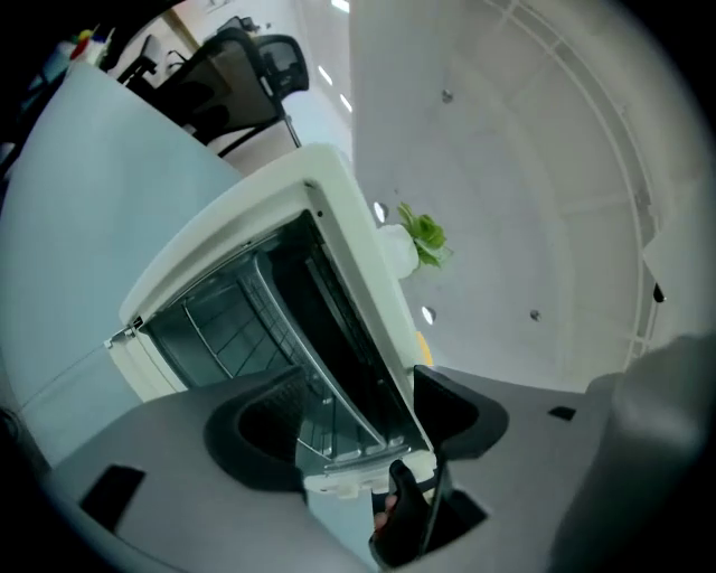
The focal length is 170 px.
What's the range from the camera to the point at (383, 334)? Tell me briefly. Along the camera's viewing axis, the point at (383, 334) is 10.1 cm out.
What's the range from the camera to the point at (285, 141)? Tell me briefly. Along the camera's viewing axis, the point at (285, 141) is 66.8 cm out.
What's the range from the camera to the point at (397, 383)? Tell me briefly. Along the camera's viewing axis, the point at (397, 383) is 10.2 cm out.
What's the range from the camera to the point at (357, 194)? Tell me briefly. Along the camera's viewing axis, the point at (357, 194) is 7.7 cm out.
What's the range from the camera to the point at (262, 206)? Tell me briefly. Along the camera's viewing axis, the point at (262, 206) is 7.5 cm out.
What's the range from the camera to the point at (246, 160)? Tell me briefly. Along the camera's viewing axis, the point at (246, 160) is 68.5 cm out.
